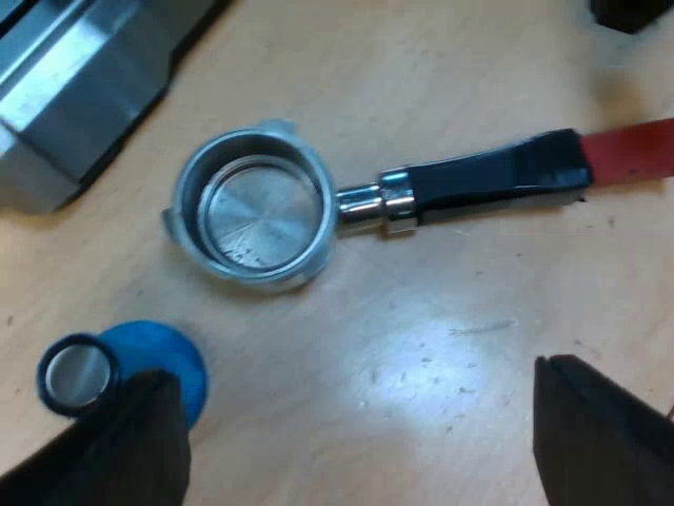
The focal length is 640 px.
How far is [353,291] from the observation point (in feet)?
0.87

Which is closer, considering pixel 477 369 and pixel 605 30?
pixel 477 369

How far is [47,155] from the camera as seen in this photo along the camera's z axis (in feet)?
0.76

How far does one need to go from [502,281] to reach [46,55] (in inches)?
7.57

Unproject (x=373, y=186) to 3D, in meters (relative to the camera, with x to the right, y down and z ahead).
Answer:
(0.011, -0.033, 0.255)

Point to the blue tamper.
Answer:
[137,364]

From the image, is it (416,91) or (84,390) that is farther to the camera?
(416,91)

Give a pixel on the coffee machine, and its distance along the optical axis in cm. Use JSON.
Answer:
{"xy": [74, 95], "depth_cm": 22.9}

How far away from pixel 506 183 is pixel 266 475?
146 millimetres

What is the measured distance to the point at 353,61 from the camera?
288 millimetres

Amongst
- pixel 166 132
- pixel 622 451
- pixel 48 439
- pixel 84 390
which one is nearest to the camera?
pixel 622 451

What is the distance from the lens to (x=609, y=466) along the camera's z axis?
9.3 cm

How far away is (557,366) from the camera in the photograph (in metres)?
0.11

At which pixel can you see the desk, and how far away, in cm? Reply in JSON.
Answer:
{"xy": [442, 337], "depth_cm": 26.1}

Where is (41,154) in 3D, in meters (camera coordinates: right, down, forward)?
(-0.109, -0.041, 0.230)

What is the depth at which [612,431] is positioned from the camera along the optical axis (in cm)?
9.1

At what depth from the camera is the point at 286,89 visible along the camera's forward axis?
28.4cm

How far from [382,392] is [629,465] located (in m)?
0.17

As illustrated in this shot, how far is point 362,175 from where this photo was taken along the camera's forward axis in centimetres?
27.6

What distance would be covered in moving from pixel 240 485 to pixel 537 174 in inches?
6.54
